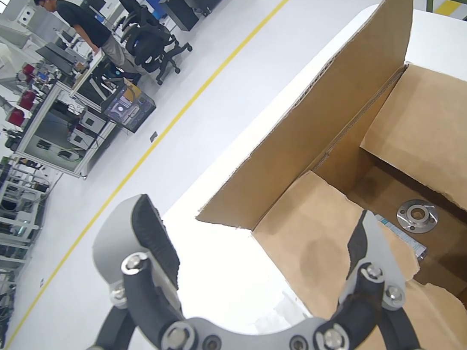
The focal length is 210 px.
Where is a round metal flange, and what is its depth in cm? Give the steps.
Pixel: (416, 215)
Edge pixels: (417, 199), (417, 233)
Apparent size = 233 - 199 = 34 px
Actual size ≈ 5.3 cm
Depth = focal length * actual size / apparent size = 210 * 5.3 / 34 = 32.7 cm
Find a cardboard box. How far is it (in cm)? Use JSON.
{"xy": [361, 128], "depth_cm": 27.7}
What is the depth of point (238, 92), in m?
1.725
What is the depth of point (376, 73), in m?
0.215
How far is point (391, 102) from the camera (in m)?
0.265
